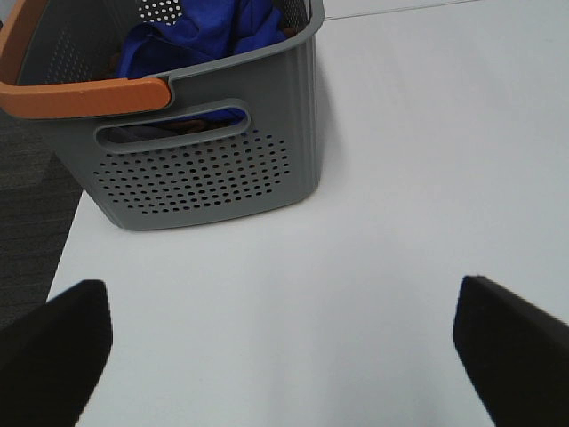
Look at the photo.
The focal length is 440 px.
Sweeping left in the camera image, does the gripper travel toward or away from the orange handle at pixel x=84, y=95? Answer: toward
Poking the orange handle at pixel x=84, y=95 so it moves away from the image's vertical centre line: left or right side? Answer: right
